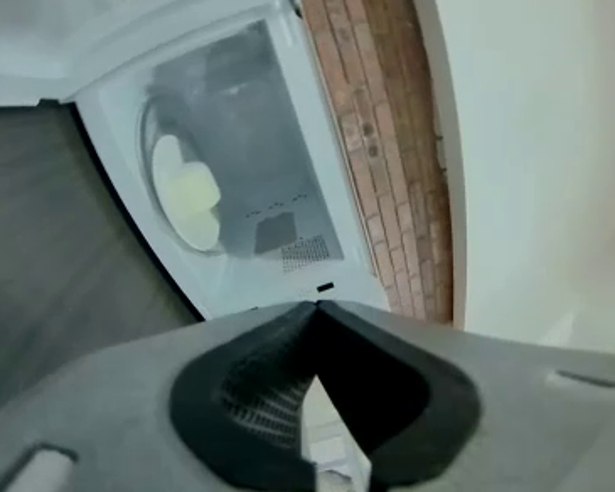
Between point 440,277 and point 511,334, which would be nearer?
point 440,277

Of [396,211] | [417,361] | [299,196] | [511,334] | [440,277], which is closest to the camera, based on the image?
[417,361]

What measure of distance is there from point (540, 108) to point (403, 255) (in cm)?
74.4

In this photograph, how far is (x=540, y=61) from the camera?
0.491 meters

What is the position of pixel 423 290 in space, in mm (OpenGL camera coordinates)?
(526, -220, -1125)

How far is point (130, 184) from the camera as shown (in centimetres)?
23.0

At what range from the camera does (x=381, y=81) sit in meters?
0.614

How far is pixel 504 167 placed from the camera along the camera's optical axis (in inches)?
27.02

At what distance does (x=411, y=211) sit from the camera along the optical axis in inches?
34.45

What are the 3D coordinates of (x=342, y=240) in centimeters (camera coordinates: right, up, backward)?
(4.2, 0.6, -30.2)

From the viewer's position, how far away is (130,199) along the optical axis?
0.238 metres

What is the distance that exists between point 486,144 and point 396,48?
1.328 ft

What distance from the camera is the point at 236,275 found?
36.6cm

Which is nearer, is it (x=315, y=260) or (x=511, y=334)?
(x=315, y=260)

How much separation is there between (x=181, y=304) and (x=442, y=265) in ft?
3.422

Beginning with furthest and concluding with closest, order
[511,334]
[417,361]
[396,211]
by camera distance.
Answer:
[511,334], [396,211], [417,361]

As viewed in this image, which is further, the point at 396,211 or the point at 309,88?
the point at 396,211

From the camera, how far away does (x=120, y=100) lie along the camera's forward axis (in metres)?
0.208

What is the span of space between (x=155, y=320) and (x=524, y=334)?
1624 mm

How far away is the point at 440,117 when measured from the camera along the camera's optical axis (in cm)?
64.8

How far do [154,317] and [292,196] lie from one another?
1.150ft

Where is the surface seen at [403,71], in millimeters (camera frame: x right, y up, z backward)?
(288, 505, -601)

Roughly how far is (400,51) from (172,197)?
0.722 meters
